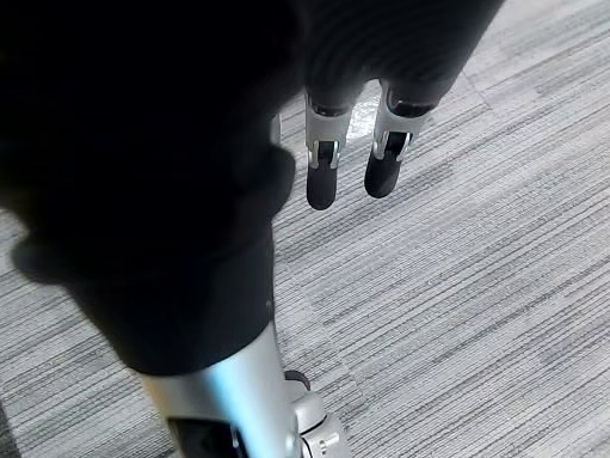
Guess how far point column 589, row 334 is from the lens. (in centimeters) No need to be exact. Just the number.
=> 55
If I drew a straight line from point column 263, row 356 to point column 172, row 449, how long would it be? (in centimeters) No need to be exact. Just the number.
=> 49
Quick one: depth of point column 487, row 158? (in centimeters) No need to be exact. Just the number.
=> 63
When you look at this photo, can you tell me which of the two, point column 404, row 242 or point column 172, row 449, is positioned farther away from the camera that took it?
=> point column 404, row 242
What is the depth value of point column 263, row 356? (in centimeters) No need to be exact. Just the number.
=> 8
